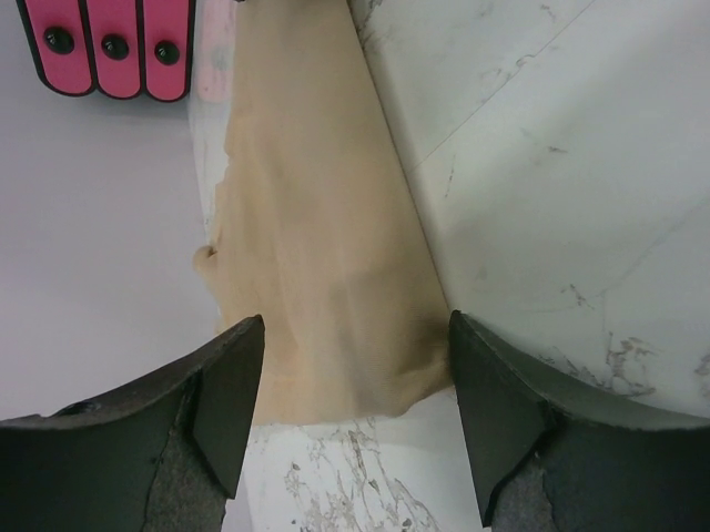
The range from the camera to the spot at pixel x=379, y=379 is 15 cm.
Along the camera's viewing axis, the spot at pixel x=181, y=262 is 63 cm out.
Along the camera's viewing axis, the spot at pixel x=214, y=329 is 62 cm out.
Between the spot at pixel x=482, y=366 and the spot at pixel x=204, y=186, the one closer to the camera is the spot at pixel x=482, y=366.
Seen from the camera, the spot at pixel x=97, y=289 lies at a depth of 56 cm.
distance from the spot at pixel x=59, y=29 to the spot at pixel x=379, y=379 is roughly 60 cm
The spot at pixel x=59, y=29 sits 51 cm from the camera.
